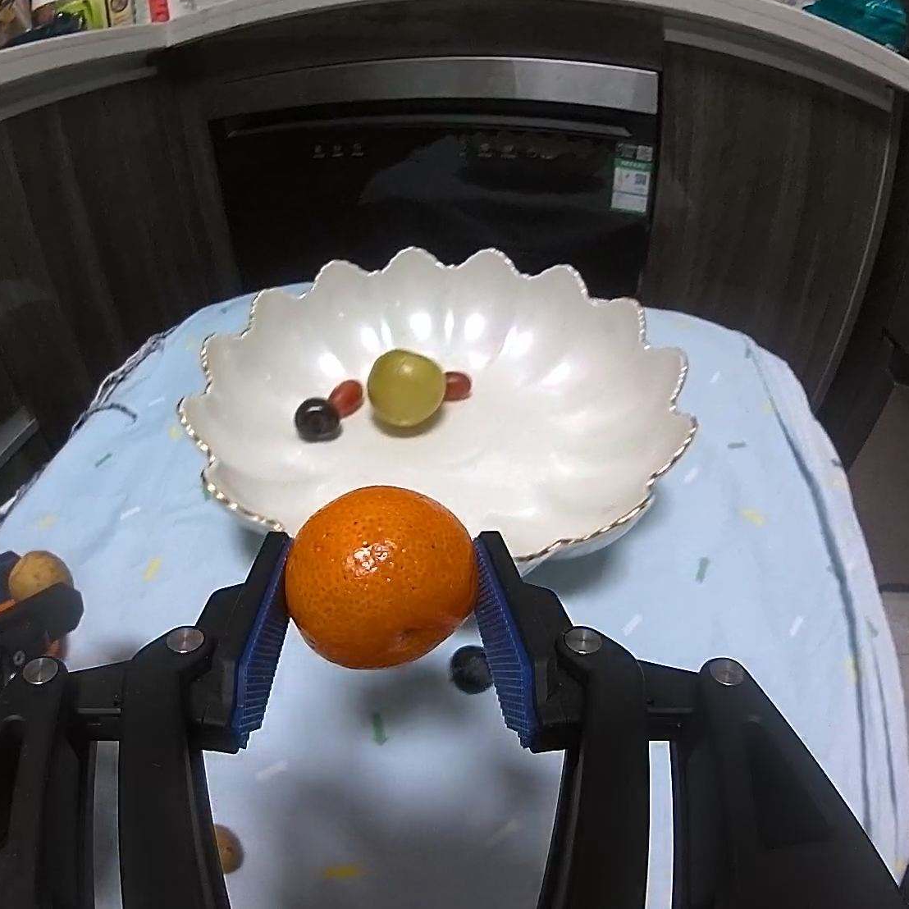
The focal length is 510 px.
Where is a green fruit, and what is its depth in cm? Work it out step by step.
Location: (404, 385)
Edge pixels: (369, 376), (441, 403)
Size in pixels = sqrt((441 - 369)**2 + (403 - 376)**2) = 77 px
Physical size ~ 4.5 cm
Distance = focal length * physical size / size in pixels = 510 * 4.5 / 77 = 29.8 cm
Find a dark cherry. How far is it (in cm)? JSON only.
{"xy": [317, 417], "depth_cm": 30.0}
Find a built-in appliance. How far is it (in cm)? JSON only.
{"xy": [532, 158], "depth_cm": 50.4}
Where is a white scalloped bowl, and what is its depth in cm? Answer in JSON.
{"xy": [568, 425], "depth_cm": 29.8}
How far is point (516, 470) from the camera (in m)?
0.276
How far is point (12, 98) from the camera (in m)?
0.343
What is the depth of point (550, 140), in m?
0.483
